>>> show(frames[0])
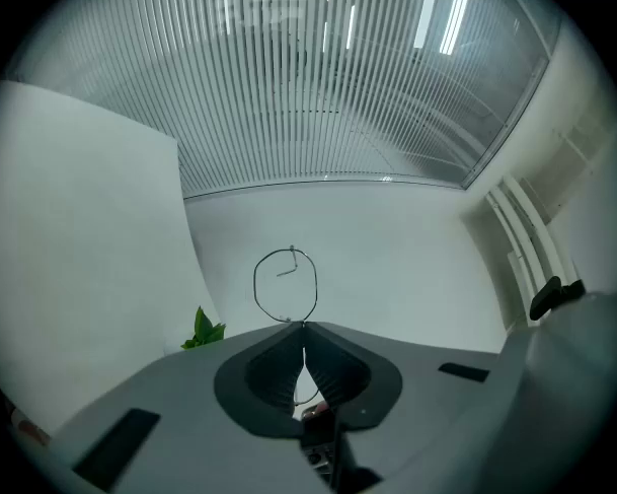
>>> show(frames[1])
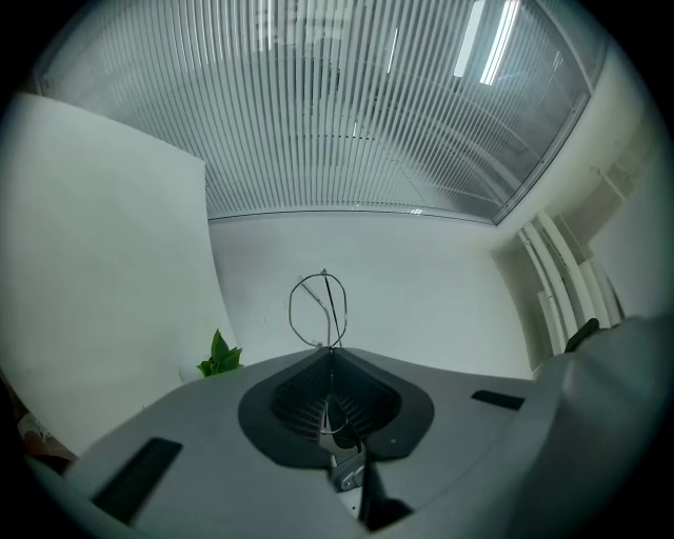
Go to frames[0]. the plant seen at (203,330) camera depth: 0.286 meters.
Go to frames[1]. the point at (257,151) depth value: 0.400 meters.
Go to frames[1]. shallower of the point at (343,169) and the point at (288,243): The point at (343,169).
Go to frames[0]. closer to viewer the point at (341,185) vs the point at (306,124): The point at (306,124).
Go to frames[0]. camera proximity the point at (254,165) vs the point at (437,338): The point at (254,165).
